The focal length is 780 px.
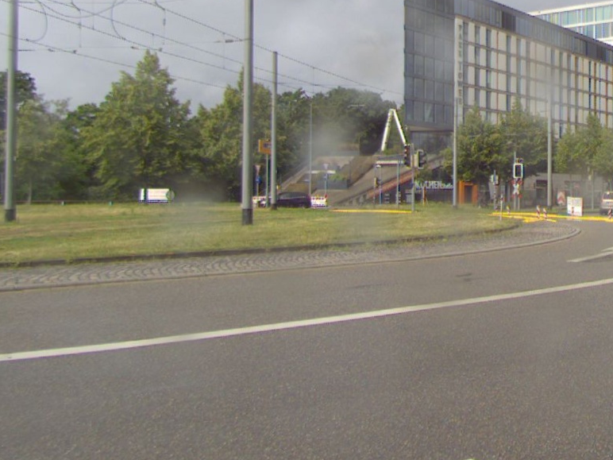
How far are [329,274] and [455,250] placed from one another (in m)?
4.24

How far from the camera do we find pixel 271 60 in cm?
4469

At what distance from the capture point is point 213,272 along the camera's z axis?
12195mm

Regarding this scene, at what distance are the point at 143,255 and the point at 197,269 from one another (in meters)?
1.65

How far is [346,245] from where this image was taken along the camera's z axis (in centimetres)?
1577

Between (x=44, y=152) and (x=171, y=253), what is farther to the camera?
(x=44, y=152)

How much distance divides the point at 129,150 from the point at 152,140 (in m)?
2.76

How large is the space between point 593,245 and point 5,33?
80.8 ft

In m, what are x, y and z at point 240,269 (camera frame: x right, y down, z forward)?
(-0.94, 0.57, 12.51)

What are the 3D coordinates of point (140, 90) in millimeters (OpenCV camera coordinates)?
(-13940, -11752, 72112)

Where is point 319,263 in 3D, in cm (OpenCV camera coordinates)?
(27, 53, 1344)

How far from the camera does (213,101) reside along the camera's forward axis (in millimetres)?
73035

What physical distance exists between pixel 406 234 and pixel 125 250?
6.29 meters

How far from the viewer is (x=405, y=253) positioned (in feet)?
48.4

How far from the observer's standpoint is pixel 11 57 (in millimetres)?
29327

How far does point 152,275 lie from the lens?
11.9 meters

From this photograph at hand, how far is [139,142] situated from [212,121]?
6.18 meters

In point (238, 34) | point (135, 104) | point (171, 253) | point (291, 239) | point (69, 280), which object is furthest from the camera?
point (135, 104)

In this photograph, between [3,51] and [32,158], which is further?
[32,158]

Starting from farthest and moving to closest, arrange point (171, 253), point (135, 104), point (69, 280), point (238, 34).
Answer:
1. point (135, 104)
2. point (238, 34)
3. point (171, 253)
4. point (69, 280)

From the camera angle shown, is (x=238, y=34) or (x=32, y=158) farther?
(x=32, y=158)

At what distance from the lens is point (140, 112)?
2740 inches

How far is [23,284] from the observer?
11.3 meters
